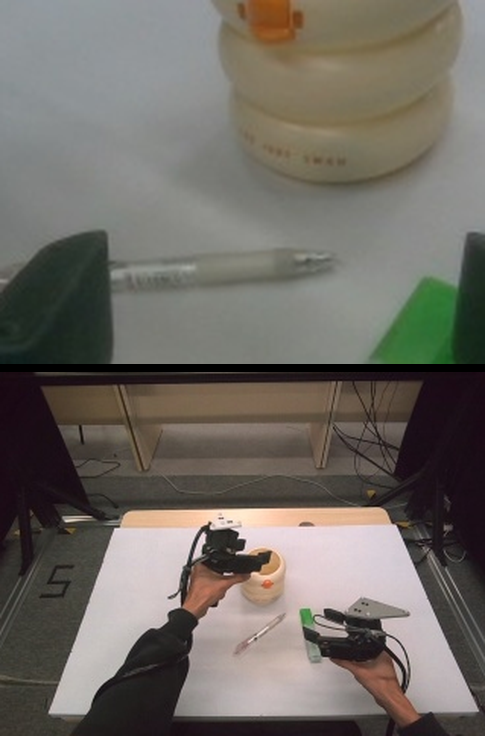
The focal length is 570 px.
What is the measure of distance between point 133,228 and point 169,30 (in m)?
0.181

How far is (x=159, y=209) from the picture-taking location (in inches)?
10.29

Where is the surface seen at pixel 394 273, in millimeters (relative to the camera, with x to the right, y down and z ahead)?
(58, 35, 219)

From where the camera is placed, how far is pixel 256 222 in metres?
0.248

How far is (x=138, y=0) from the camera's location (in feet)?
1.407

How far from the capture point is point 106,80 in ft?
1.158

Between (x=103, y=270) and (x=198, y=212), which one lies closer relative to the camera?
(x=103, y=270)

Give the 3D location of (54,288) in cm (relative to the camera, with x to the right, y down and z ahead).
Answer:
(-2.6, 1.5, 7.8)

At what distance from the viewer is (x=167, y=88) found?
1.106 ft

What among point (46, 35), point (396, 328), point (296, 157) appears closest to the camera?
point (396, 328)

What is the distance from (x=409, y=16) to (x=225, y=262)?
0.364 ft

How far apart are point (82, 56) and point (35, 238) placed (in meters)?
0.162

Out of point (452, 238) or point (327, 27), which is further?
point (452, 238)

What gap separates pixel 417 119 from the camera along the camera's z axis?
0.789 ft

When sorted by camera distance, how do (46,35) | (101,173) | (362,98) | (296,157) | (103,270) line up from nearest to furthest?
(103,270), (362,98), (296,157), (101,173), (46,35)

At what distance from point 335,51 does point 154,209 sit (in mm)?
108

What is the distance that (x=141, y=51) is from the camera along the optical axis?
37.3 cm

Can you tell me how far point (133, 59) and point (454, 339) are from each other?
0.305 metres

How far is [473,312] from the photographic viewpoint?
0.309ft

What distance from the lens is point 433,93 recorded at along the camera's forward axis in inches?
9.52

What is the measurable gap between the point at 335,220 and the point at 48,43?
10.16 inches

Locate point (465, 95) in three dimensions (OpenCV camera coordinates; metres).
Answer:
(0.112, -0.042, 0.294)

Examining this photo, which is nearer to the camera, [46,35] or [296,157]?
[296,157]
